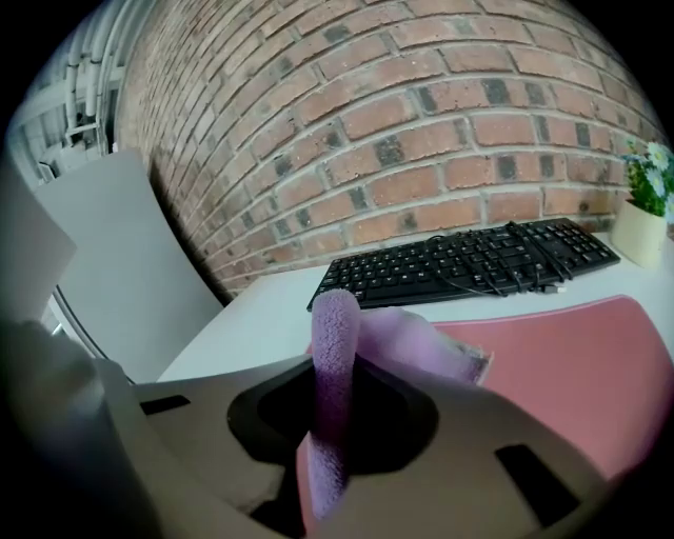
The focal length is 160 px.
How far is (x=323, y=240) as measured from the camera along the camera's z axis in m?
0.33

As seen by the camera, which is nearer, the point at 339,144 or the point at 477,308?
the point at 477,308

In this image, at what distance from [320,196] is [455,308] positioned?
274 mm

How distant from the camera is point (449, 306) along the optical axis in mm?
142

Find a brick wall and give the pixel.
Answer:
(421,127)

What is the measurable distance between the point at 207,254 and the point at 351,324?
0.73 metres

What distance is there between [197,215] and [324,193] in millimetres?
511

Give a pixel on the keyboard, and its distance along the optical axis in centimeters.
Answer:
[463,262], 15.5 centimeters

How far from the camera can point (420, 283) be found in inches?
6.44

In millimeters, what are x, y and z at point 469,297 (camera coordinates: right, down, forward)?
(137, 23, 135)

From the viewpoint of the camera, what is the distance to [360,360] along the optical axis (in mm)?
92

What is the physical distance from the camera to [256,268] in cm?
48.0

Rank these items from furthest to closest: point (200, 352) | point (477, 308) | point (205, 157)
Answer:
point (205, 157) → point (200, 352) → point (477, 308)

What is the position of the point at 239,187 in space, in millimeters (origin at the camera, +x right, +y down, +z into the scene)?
(-236, -212, 323)

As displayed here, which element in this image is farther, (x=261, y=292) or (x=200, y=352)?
(x=261, y=292)

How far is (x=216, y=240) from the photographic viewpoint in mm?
480

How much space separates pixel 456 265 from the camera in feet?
0.52

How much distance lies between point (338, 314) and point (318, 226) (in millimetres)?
258

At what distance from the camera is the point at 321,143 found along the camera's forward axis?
220 millimetres

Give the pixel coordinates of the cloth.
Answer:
(411, 347)
